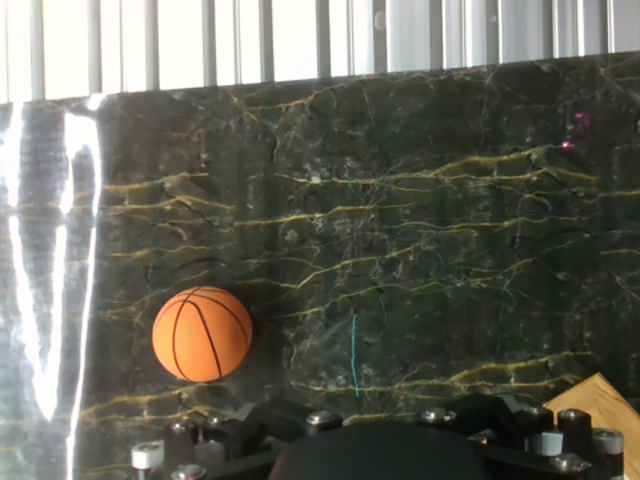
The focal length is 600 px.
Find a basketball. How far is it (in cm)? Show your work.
Pixel: (203, 324)
Opposite edges: (152, 334), (251, 334)
Span in the image = 251 - 152 = 99 px
True span: about 5.9 cm
Depth = focal length * true span / span in the image = 600 * 5.9 / 99 = 35.8 cm
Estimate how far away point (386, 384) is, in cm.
42.3
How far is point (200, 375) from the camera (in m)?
0.37
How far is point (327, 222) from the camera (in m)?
0.42
